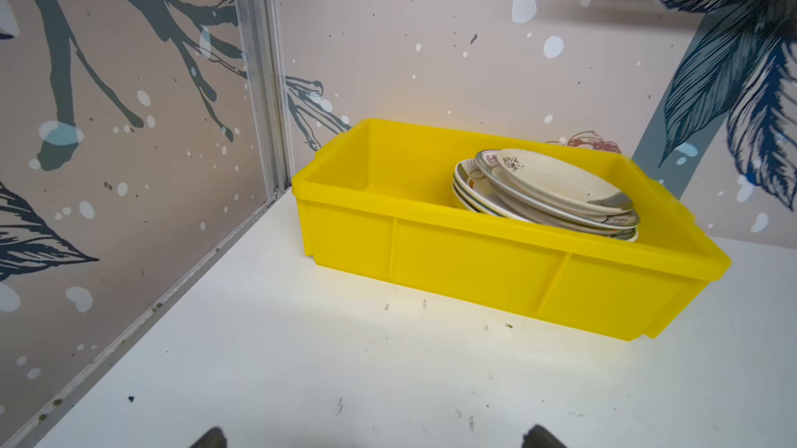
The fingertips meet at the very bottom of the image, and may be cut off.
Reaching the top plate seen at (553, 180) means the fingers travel 23.1 cm to the right, 0.5 cm up and 32.6 cm forward.
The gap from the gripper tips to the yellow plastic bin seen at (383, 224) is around 21.3 cm.
